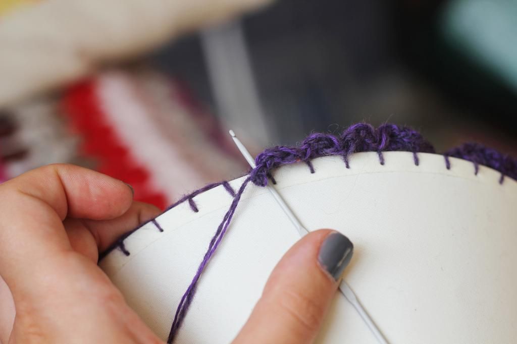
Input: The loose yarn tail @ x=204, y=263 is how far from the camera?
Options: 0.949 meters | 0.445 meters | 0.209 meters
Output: 0.209 meters
